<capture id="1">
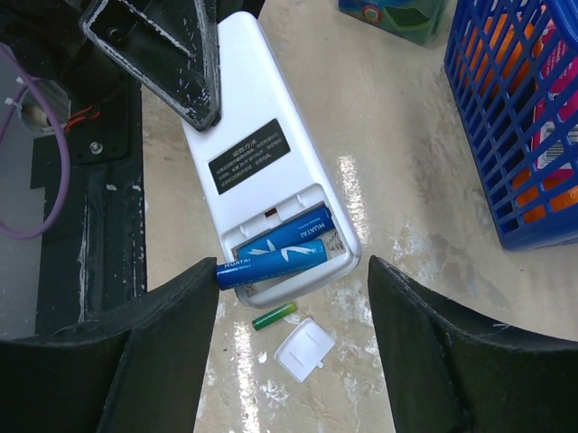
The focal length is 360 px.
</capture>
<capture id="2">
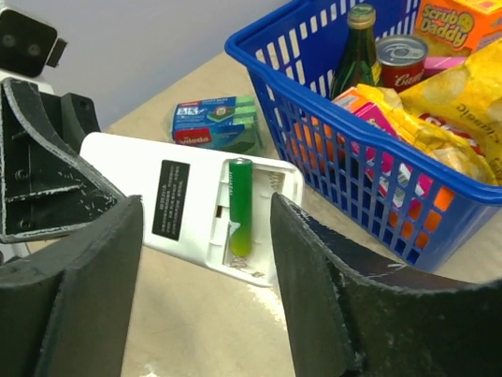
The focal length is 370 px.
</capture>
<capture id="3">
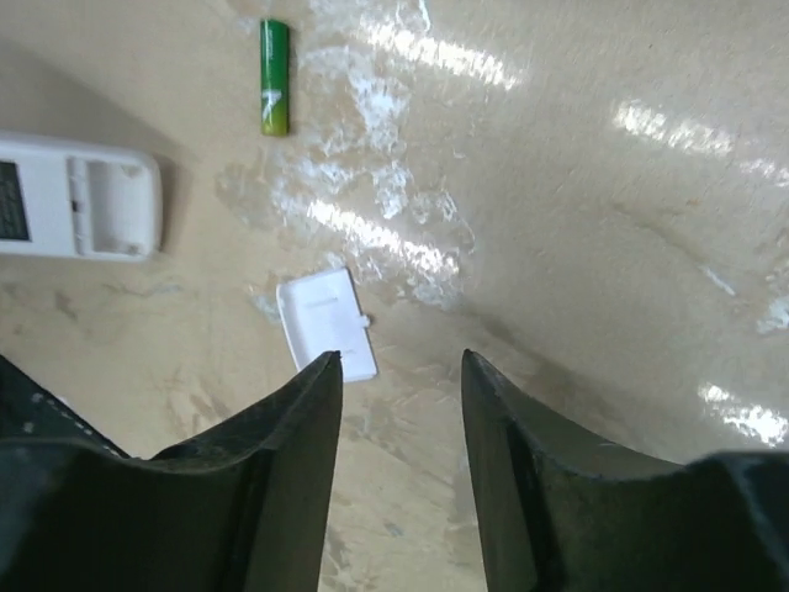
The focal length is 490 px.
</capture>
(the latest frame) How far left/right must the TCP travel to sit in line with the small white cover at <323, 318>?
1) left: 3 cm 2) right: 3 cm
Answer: 1)
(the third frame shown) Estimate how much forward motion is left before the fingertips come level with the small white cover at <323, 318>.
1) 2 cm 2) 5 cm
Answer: 2)
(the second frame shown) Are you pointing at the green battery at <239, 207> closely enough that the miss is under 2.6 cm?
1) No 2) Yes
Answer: 2)
